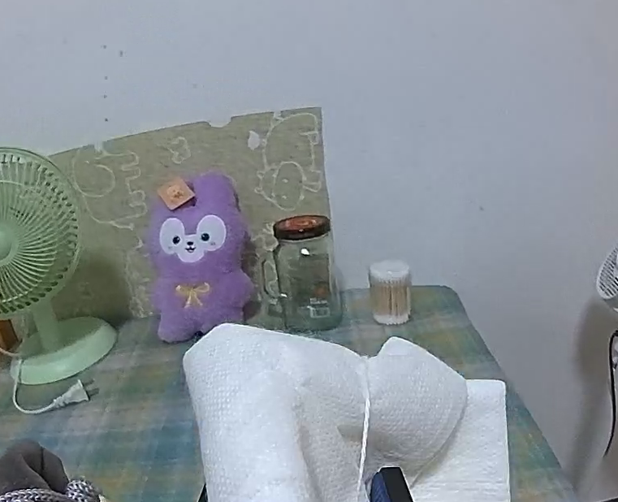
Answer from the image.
Query: Please tell me the depth of the point at (244, 93) as seen from the camera.
Result: Approx. 68.1 cm.
Query: In this picture, how far from the camera is the point at (243, 421)?
Result: Approx. 9.1 cm.
Query: Let me know the depth of the point at (189, 173).
Result: Approx. 71.1 cm.
Query: Measure how far the point at (189, 173) and the point at (516, 287) are from each other.
Result: Approx. 54.5 cm.
